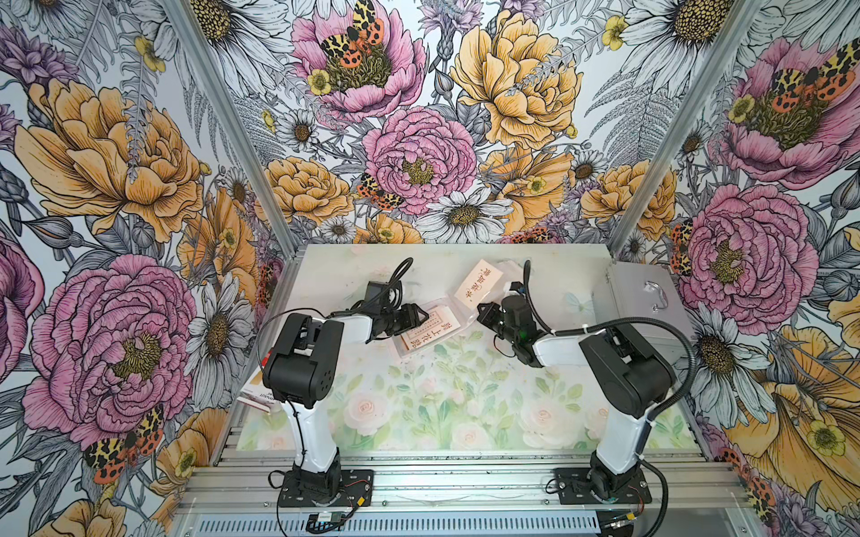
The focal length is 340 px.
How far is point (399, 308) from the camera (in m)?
0.910
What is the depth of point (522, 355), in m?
0.752
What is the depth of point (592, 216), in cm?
118.7
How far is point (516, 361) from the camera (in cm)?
95.5
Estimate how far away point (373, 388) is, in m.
0.909
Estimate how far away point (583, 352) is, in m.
0.556
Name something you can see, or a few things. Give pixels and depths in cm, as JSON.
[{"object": "aluminium rail frame", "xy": [504, 490], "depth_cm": 76.7}]
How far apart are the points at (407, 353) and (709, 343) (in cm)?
77.7
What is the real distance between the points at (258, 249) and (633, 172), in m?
1.192
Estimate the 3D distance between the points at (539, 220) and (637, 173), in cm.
32.4
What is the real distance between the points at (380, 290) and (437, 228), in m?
0.464
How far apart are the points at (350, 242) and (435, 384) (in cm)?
63.5
